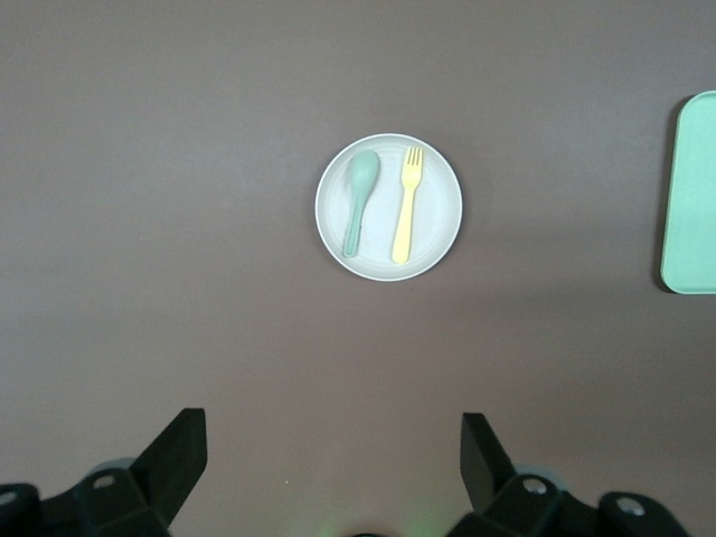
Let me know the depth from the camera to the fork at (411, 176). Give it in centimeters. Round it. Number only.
60
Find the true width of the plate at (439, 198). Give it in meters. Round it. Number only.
0.20
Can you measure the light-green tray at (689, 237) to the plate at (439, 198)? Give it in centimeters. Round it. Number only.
34
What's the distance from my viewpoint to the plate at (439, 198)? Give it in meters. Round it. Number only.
0.60
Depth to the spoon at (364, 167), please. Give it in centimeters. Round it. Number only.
60
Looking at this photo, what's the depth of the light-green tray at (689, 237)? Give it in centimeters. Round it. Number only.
58
